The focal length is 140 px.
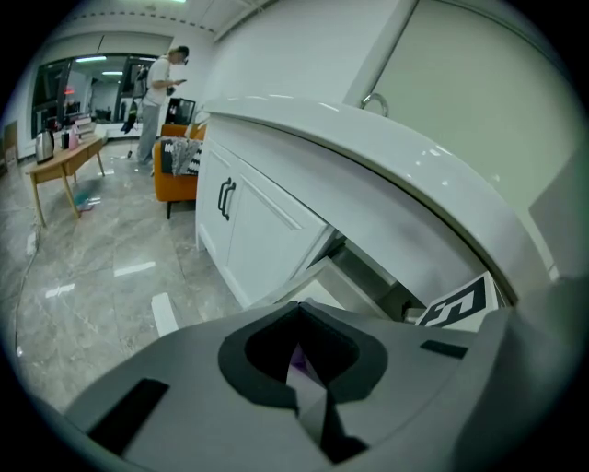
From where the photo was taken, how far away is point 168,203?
2.540 ft

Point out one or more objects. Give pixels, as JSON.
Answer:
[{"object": "person", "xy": [159, 92]}]

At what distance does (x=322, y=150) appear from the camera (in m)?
0.179

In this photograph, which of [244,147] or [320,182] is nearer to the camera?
[320,182]

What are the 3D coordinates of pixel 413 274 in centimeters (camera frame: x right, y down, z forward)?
(14.3, 4.9, 13.7)

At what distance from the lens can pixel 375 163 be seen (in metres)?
0.116

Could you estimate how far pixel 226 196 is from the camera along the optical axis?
0.357 m

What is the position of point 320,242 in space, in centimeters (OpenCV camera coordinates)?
(4.1, 1.5, 23.1)

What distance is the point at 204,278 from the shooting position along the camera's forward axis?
65.1 centimetres

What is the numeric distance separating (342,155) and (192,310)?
789 millimetres

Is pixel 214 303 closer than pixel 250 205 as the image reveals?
No

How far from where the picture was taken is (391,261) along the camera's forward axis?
6.02 inches

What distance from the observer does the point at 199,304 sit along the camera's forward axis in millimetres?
545

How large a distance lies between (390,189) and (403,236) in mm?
57

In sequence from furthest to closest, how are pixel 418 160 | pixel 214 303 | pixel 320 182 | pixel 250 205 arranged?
1. pixel 214 303
2. pixel 250 205
3. pixel 320 182
4. pixel 418 160

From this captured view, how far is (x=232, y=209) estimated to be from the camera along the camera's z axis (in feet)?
1.224

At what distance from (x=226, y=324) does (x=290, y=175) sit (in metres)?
0.221

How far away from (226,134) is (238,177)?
15.8cm
